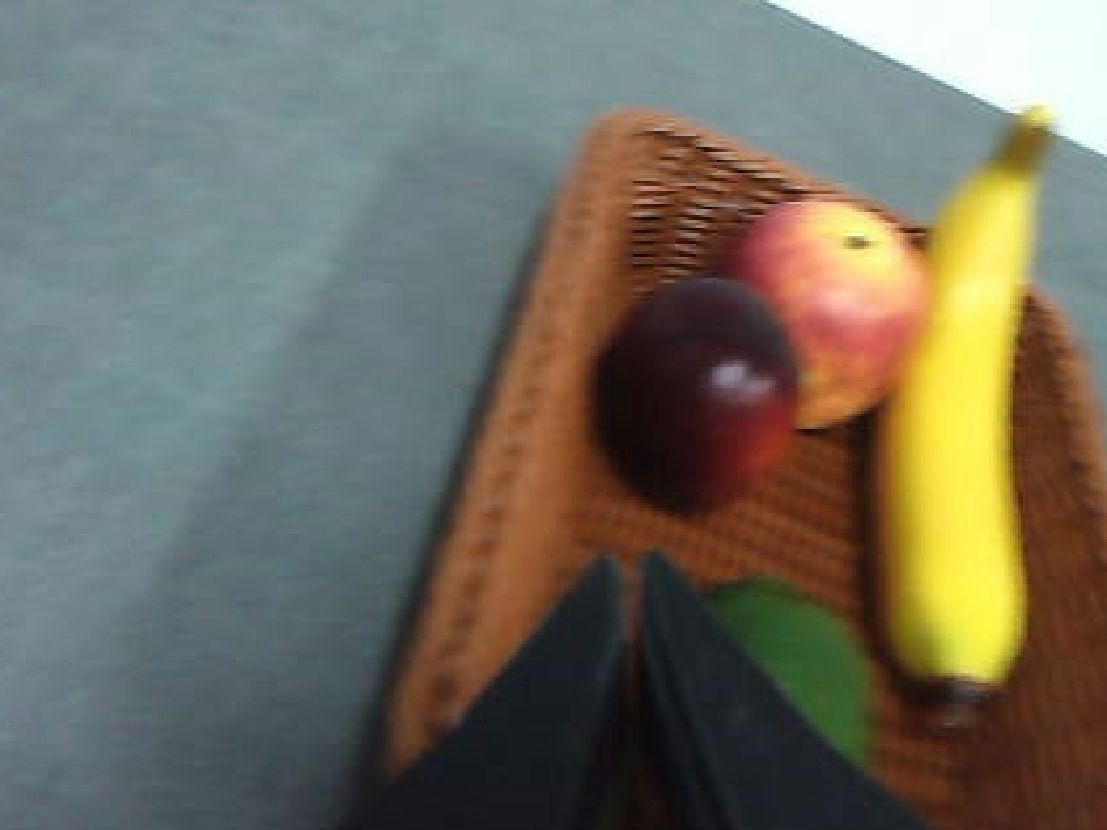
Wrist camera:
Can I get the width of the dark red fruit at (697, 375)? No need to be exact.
6 centimeters
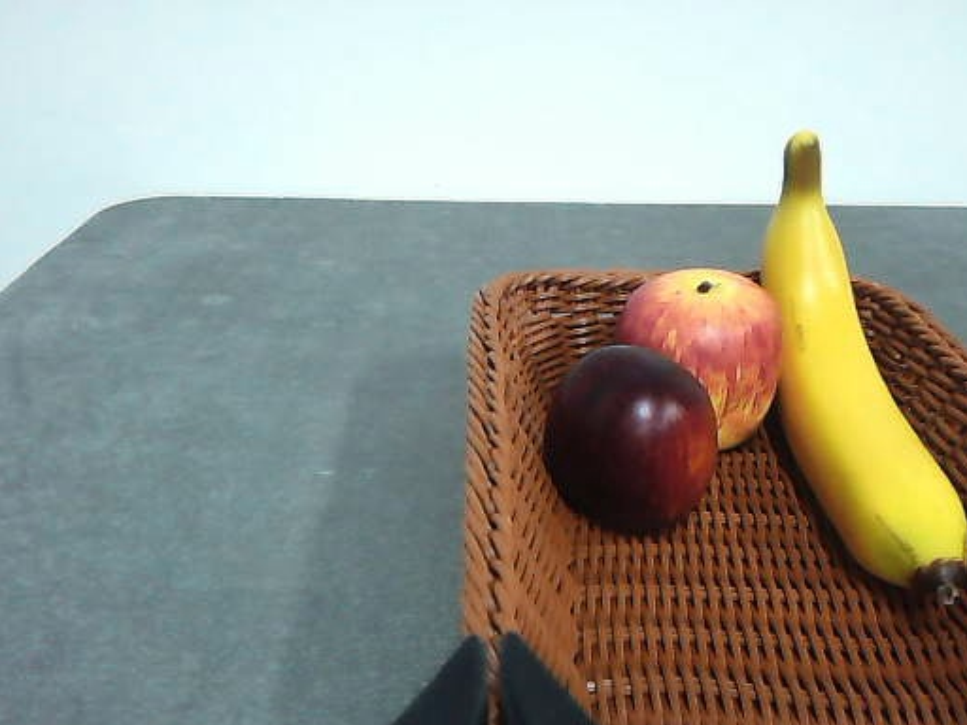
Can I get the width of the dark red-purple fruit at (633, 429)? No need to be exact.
7 centimeters
